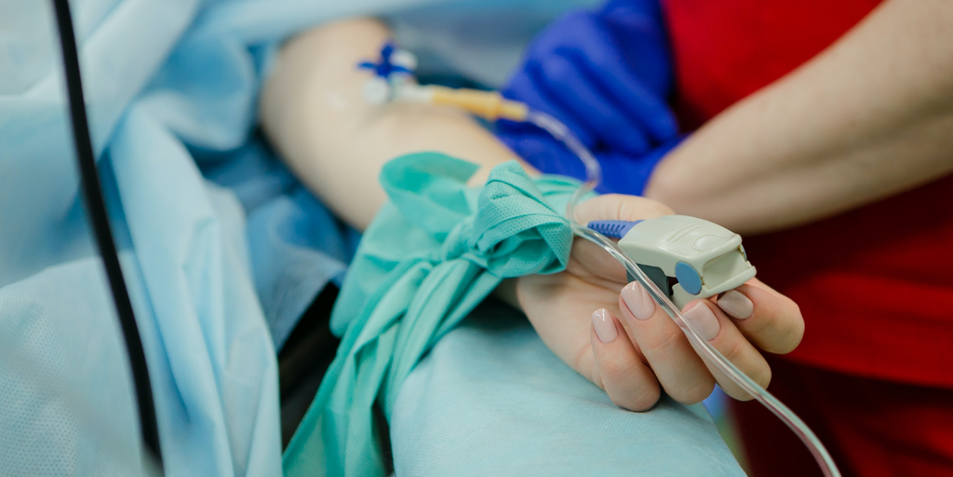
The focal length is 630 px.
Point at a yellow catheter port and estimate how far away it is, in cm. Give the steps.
Position in the image: (480, 103)
Edge pixels: (431, 92), (527, 114)
Apparent size = √((527 − 431)² + (114 − 92)²) = 98 px
Actual size ≈ 5.8 cm
Distance = focal length × actual size / apparent size = 630 × 5.8 / 98 = 37.3 cm
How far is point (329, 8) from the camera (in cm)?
42.7
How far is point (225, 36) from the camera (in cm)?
40.3
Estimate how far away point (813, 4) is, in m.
0.298
